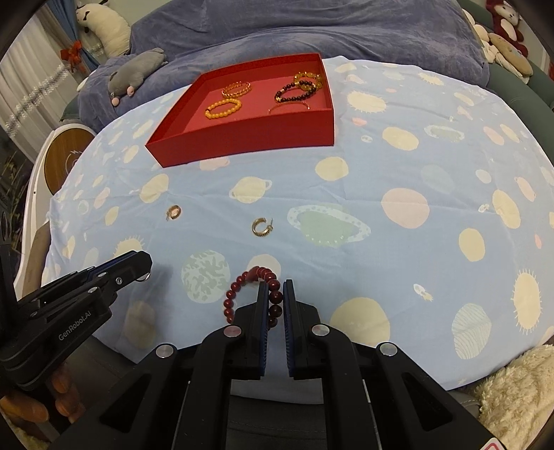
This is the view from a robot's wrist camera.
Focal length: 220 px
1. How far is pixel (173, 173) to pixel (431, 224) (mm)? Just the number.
307
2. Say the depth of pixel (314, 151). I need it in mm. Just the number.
234
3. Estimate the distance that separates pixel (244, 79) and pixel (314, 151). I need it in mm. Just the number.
275
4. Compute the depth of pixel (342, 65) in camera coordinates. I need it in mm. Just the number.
354
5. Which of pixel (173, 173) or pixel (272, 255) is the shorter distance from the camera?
pixel (272, 255)
